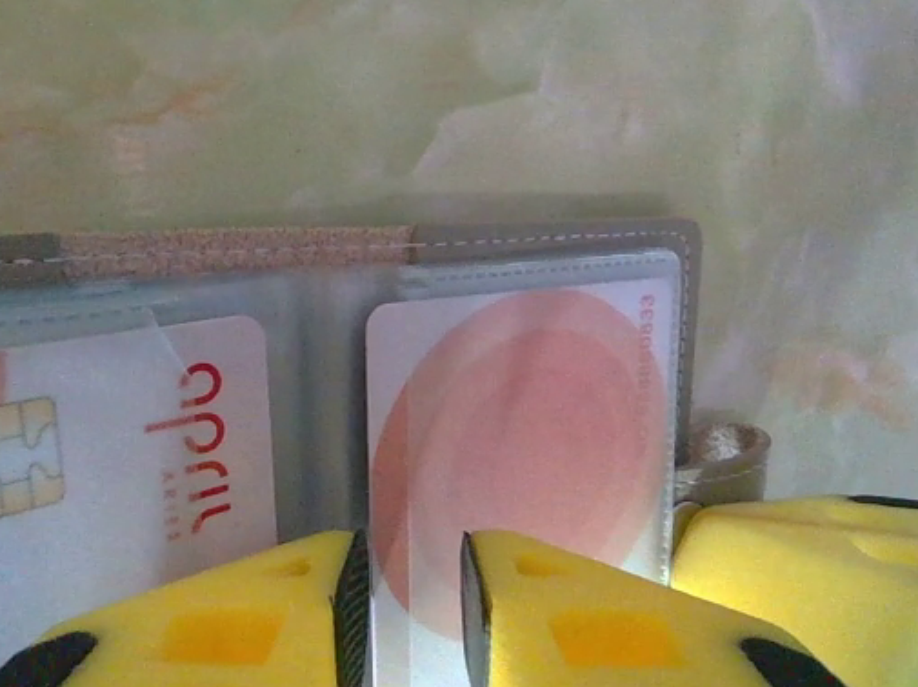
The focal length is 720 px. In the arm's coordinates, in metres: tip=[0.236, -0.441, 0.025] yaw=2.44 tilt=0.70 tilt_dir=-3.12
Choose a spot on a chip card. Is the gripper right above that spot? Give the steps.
Chip card: pixel (97, 444)
Going straight down, the gripper lands at: (411, 519)
Gap right in the picture: about -0.039 m
Gap up in the picture: about 0.015 m
Picture right, in the arm's axes = (cos(yaw), sin(yaw)) = (cos(2.44), sin(2.44)) = (-0.764, 0.645)
Picture up, in the arm's axes = (-sin(yaw), cos(yaw)) = (-0.645, -0.764)
Move = gap right * picture right + gap up * picture up = -0.039 * (-0.764, 0.645) + 0.015 * (-0.645, -0.764) = (0.020, -0.037) m
Goal = tip + move = (0.236, -0.441) + (0.020, -0.037) = (0.256, -0.478) m
Distance to move = sqrt(0.020^2 + (-0.037)^2) = 0.042 m
Lined up (within 0.02 m)? 0.042 >= 0.02, so no
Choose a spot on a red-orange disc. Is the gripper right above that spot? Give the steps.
Red-orange disc: pixel (524, 408)
Going straight down, the gripper lands at: (411, 519)
Gap right in the picture: about 0.019 m
Gap up in the picture: about 0.013 m
Picture right, in the arm's axes = (cos(yaw), sin(yaw)) = (cos(2.44), sin(2.44)) = (-0.764, 0.645)
Picture up, in the arm's axes = (-sin(yaw), cos(yaw)) = (-0.645, -0.764)
Move = gap right * picture right + gap up * picture up = 0.019 * (-0.764, 0.645) + 0.013 * (-0.645, -0.764) = (-0.023, 0.002) m
Goal = tip + move = (0.236, -0.441) + (-0.023, 0.002) = (0.213, -0.439) m
Distance to move = sqrt((-0.023)^2 + 0.002^2) = 0.023 m
Lined up (within 0.02 m)? 0.023 >= 0.02, so no
